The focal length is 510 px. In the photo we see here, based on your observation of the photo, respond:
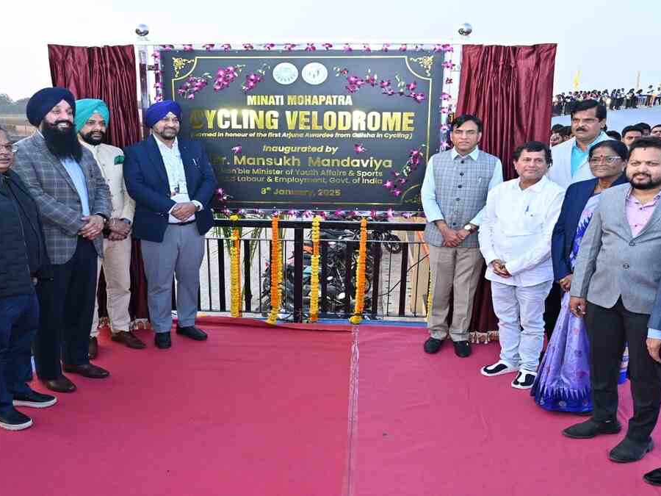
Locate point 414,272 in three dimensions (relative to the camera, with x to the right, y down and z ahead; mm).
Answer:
(1076, 311, 6533)

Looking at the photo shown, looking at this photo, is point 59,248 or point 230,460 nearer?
point 230,460

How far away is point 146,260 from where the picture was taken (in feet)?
10.8

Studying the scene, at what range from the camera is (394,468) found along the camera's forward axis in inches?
85.6

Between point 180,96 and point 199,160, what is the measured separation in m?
0.52

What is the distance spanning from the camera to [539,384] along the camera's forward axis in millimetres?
2663

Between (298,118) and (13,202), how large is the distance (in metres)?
1.87

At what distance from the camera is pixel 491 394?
284 centimetres

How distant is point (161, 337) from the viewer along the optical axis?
3365 mm

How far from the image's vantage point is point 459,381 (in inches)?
118

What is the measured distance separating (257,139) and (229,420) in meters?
1.92

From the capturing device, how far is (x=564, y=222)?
259cm

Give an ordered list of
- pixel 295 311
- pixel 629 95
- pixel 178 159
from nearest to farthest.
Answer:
pixel 178 159 < pixel 295 311 < pixel 629 95

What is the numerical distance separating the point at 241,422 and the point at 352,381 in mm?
735

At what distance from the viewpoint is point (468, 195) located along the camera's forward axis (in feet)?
10.2

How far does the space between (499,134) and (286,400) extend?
2170 millimetres

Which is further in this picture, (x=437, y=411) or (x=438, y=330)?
(x=438, y=330)

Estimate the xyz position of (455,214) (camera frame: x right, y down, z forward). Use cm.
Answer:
(77, -21, 316)

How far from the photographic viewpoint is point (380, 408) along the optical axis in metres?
2.67

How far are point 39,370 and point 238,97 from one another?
6.86 feet

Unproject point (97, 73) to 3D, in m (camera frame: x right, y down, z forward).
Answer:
(-1.57, -1.17, 3.38)

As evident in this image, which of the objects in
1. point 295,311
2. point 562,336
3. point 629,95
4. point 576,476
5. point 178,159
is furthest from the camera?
point 629,95
